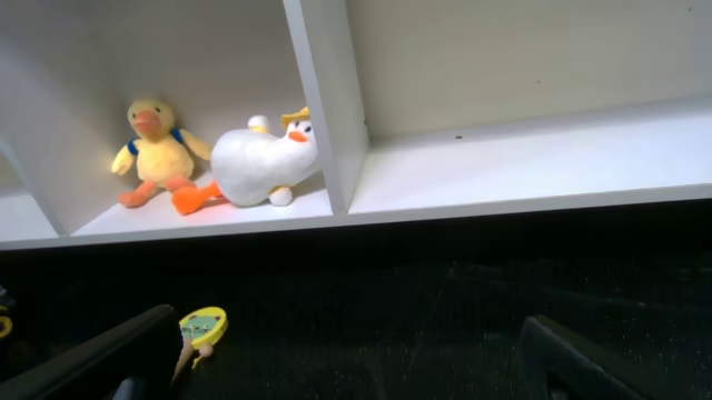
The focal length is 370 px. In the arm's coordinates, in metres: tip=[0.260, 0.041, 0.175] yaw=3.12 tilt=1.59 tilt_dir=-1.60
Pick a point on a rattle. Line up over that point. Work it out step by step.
Rattle: at (200, 330)
Where the gripper would land: below the image
Error right in the image ≈ -0.178 m
Error up in the image ≈ 0.165 m
Image right, in the arm's axes = (cos(yaw), sin(yaw)) = (cos(3.12), sin(3.12)) = (-1.000, 0.022)
Image up, in the arm's axes = (-sin(yaw), cos(yaw)) = (-0.022, -1.000)
Move = error right * image right + error up * image up = -0.178 * (-1.000, 0.022) + 0.165 * (-0.022, -1.000) = (0.174, -0.169) m
New position = tip + move = (0.260, 0.041) + (0.174, -0.169) = (0.434, -0.128) m
Length of the move = sqrt(0.174^2 + (-0.169)^2) = 0.243 m
Lined up before the move (within 0.02 m)? 0.243 >= 0.02, so no
